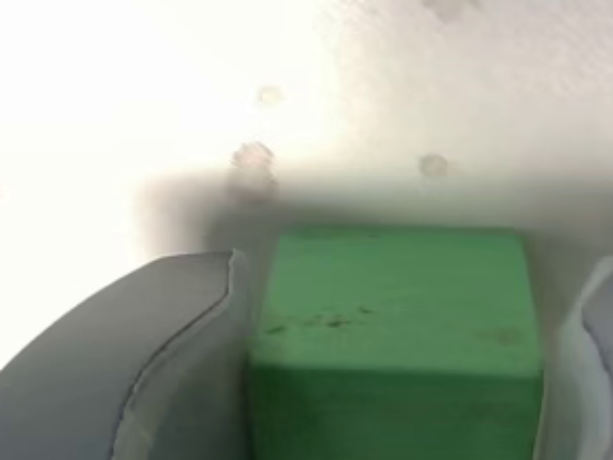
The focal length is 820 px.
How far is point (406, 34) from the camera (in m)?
0.12
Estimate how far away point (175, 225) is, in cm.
14.9
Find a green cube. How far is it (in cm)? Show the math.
Location: (397, 368)
Edges: (250, 395), (540, 395)
Size in pixels = 540 - 250 = 290 px
True size ≈ 3.9 cm
Depth = focal length × true size / size in pixels = 820 × 3.9 / 290 = 11.0 cm
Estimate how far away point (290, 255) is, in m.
0.14
